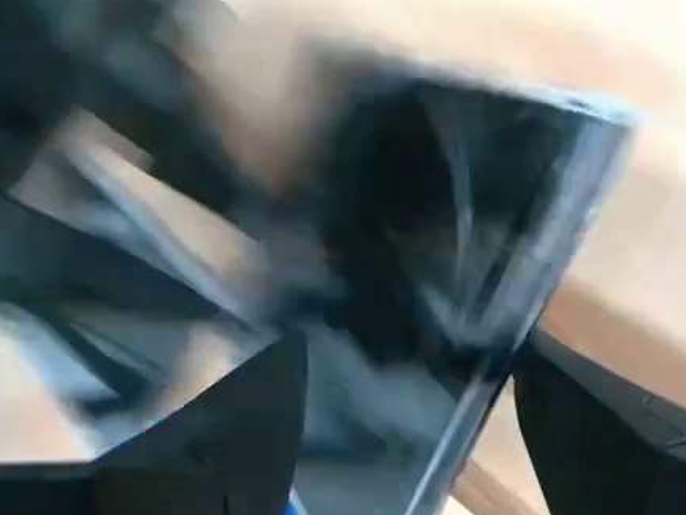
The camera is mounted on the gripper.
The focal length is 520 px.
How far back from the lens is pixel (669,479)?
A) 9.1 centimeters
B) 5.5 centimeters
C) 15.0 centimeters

B

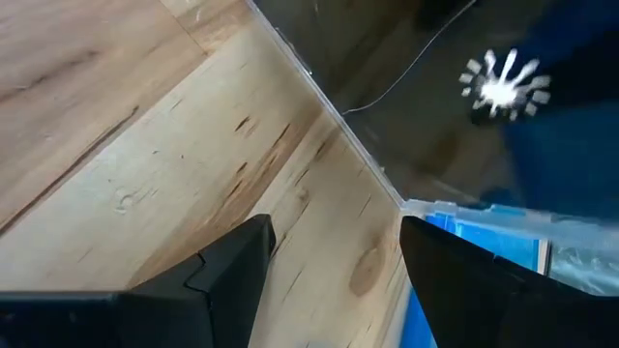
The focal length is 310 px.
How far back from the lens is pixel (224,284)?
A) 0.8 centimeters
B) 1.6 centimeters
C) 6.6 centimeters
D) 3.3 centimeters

C

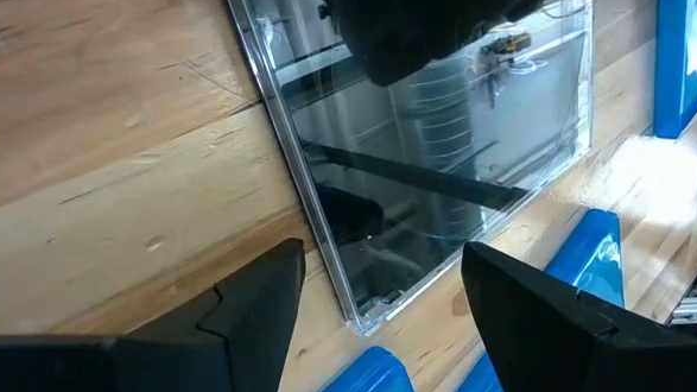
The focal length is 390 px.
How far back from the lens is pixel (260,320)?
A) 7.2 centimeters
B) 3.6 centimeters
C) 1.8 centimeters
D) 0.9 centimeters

A

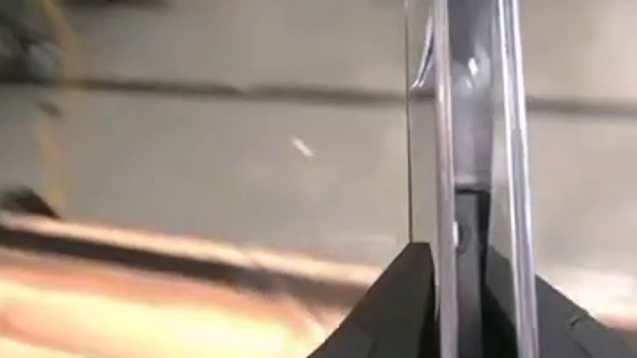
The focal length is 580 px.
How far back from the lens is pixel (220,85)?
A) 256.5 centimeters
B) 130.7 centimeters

A

